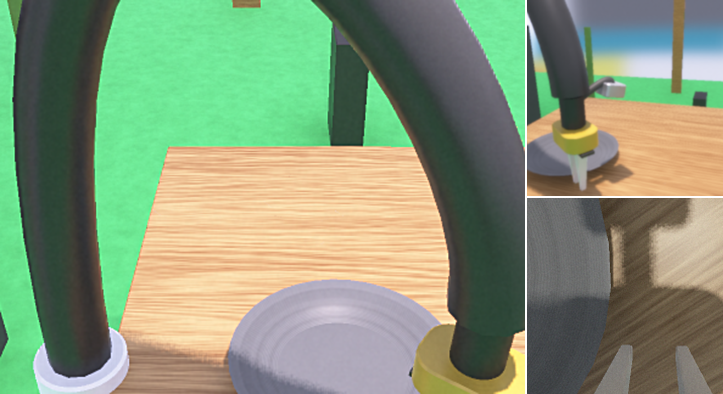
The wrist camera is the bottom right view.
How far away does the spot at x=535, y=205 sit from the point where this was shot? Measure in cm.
16.2 cm
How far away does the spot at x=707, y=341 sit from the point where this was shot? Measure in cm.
17.9 cm
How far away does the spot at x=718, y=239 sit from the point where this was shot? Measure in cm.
16.6 cm
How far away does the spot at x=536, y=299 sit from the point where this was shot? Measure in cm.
17.6 cm
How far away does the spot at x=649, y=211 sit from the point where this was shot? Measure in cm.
16.6 cm
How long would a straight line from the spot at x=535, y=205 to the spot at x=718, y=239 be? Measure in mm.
89 mm
